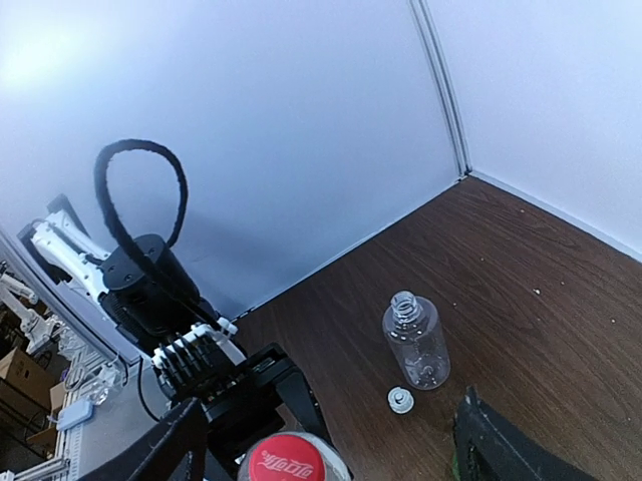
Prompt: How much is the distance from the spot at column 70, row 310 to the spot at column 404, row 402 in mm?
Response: 709 mm.

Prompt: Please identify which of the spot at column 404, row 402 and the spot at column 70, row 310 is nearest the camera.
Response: The spot at column 404, row 402.

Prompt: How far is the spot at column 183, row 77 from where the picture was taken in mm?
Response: 520 mm.

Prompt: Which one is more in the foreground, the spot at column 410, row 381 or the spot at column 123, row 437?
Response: The spot at column 410, row 381.

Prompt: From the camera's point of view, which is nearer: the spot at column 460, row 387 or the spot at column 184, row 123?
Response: The spot at column 460, row 387.

